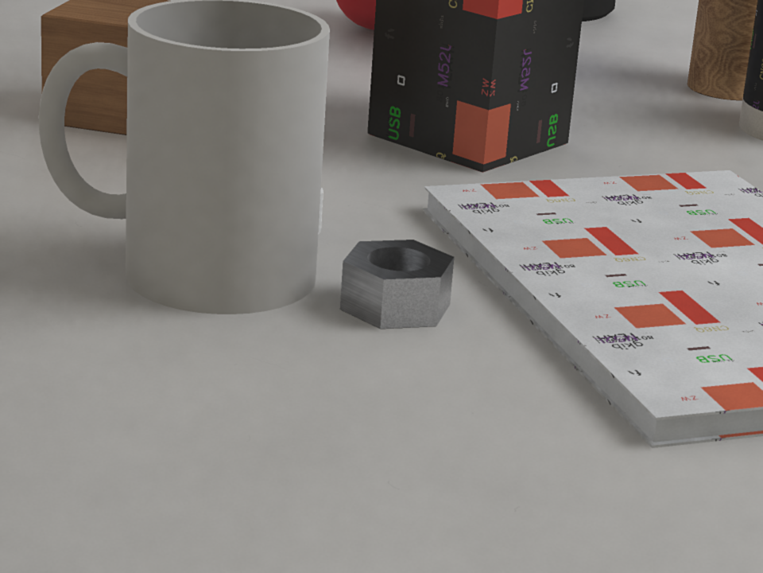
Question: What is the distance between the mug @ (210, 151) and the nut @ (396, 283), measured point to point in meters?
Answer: As the crow flies, the mug @ (210, 151) to the nut @ (396, 283) is 0.085 metres.

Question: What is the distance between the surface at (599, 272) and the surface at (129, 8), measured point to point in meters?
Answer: As the crow flies, the surface at (599, 272) to the surface at (129, 8) is 0.296 metres.

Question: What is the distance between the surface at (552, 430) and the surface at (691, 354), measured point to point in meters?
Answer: As the crow flies, the surface at (552, 430) to the surface at (691, 354) is 0.069 metres.

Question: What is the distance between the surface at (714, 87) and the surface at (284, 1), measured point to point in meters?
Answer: As the crow flies, the surface at (714, 87) to the surface at (284, 1) is 0.294 metres.

